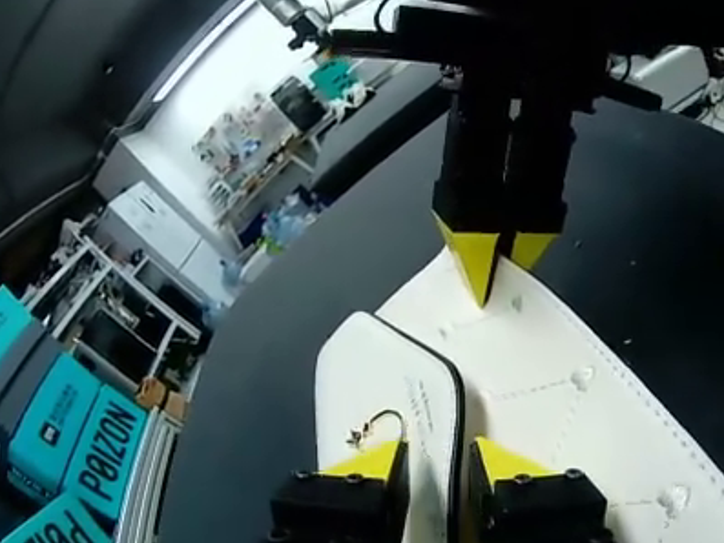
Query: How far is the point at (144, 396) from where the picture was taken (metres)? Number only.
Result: 0.95
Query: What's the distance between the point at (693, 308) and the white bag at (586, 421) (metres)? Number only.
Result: 0.09
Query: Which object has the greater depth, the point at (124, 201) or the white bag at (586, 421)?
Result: point at (124, 201)
